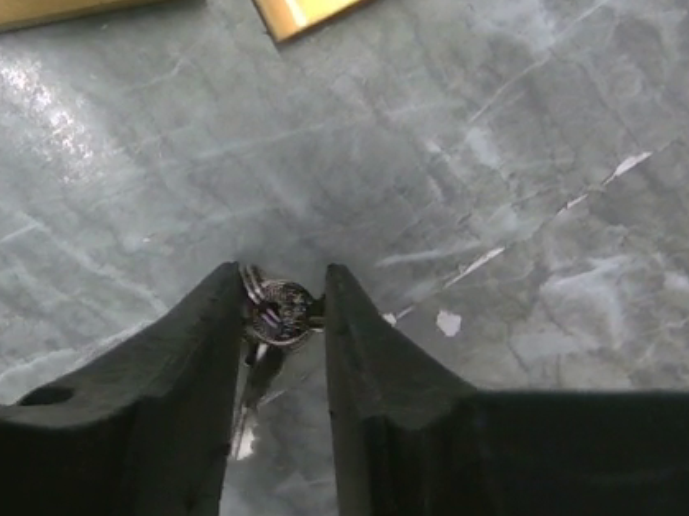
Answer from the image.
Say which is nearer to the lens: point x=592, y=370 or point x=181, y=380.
Point x=181, y=380.
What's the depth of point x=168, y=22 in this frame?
About 0.136 m.
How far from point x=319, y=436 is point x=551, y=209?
About 0.079 m.
